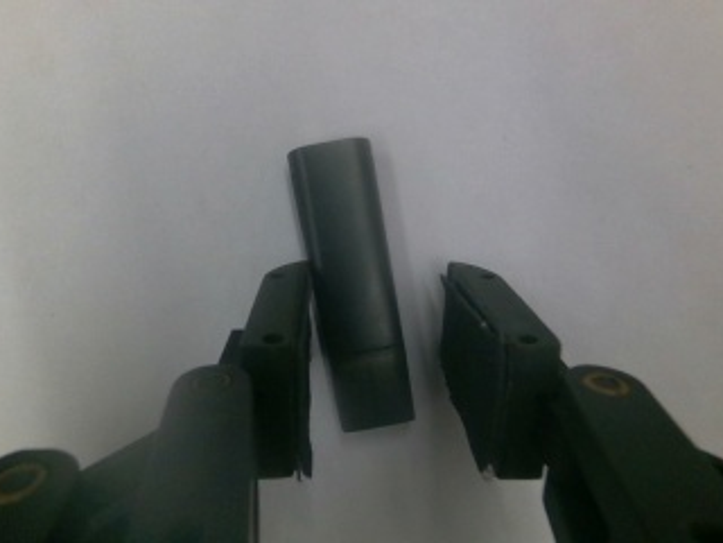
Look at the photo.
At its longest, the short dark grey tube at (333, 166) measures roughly five centimetres.
